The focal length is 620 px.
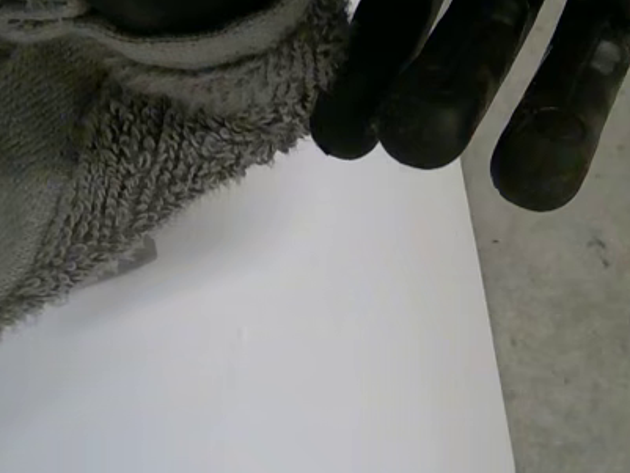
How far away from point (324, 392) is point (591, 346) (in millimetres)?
336

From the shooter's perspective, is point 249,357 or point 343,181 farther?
point 343,181

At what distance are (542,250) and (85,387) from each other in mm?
450

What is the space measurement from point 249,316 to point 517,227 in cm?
36.4

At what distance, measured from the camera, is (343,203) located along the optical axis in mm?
348

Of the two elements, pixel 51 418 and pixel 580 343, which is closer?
pixel 51 418

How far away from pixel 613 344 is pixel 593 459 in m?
0.111

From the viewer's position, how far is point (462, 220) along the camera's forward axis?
0.553m

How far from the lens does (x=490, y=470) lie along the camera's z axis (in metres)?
0.523

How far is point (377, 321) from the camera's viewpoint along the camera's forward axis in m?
0.366

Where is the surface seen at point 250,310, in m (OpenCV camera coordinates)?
(-0.027, 0.031, 0.263)

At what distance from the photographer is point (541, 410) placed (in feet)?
1.878

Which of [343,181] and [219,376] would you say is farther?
[343,181]

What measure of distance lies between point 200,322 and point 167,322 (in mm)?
17

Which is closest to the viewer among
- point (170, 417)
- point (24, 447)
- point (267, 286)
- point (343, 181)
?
point (24, 447)

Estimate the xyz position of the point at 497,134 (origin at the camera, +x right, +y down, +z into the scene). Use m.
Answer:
(0.165, -0.093, 0.550)

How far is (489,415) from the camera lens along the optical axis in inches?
21.20

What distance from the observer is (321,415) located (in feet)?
0.982

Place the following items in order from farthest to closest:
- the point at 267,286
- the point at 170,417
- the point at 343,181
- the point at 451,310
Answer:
the point at 451,310, the point at 343,181, the point at 267,286, the point at 170,417

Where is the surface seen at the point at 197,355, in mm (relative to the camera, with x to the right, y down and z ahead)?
(-43, 44, 233)

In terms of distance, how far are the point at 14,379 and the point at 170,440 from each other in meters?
0.063

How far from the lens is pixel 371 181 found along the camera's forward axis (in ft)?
1.263

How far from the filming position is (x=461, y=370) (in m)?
0.488
